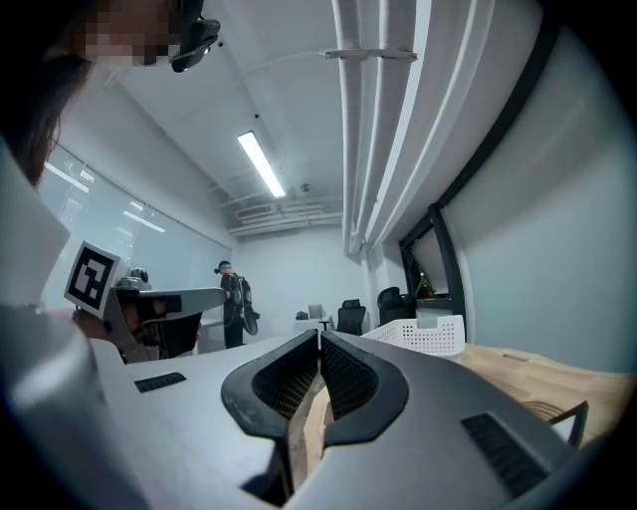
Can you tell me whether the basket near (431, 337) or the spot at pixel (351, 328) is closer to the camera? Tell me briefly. It's the basket near (431, 337).
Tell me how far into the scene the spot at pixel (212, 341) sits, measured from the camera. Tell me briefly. Around 2.39 meters.
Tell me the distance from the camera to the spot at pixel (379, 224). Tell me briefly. About 2.01 meters.
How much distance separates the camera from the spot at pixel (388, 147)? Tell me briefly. Approximately 0.85 meters.
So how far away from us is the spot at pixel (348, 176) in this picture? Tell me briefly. Approximately 1.14 meters.
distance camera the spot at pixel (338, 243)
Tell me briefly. It's about 3.37 meters away.
